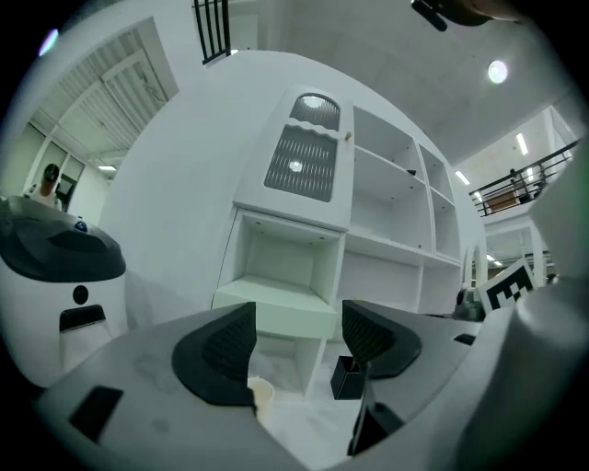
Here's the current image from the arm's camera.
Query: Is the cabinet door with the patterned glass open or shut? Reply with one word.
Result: Shut
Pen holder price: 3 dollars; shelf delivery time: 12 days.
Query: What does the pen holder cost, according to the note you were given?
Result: The pen holder costs 3 dollars.
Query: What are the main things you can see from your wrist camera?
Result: White cabinet, shelves, gripper fingers, black container, railings, ceiling lights
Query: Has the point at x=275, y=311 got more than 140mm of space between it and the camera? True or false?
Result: true
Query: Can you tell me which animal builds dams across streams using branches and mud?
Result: The beaver
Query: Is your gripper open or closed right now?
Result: My gripper is open, with a gap between its two black fingers.
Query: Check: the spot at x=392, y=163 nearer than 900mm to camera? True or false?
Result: true
